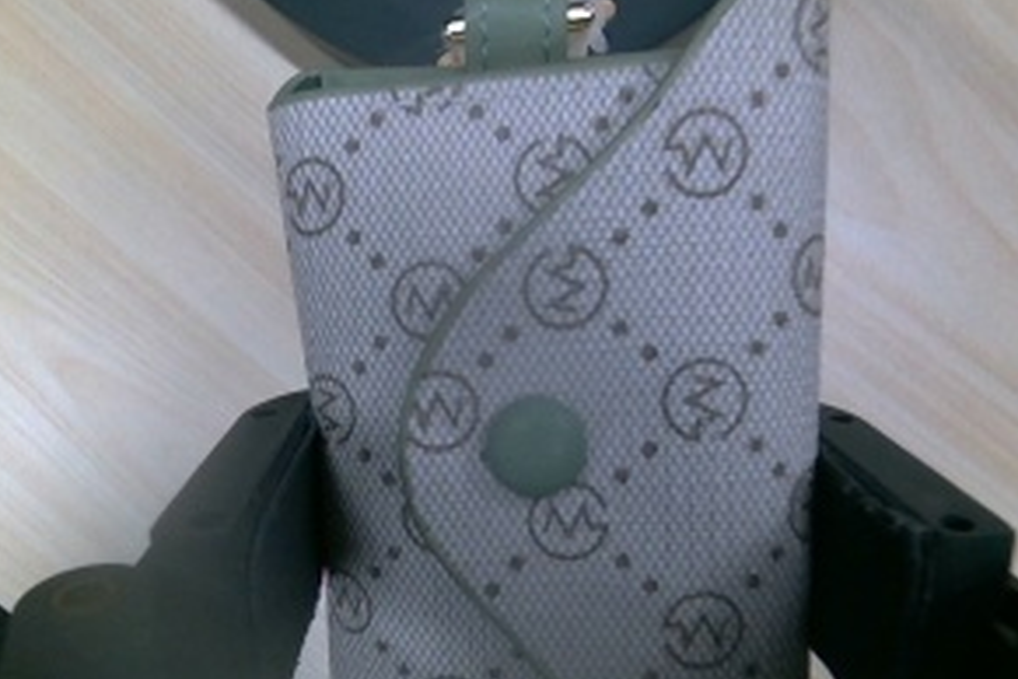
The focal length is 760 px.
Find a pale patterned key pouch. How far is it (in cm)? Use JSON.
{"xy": [554, 215], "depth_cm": 7.2}
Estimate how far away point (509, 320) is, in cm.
7.5
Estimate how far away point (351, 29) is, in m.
0.183
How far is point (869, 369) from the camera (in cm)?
19.2
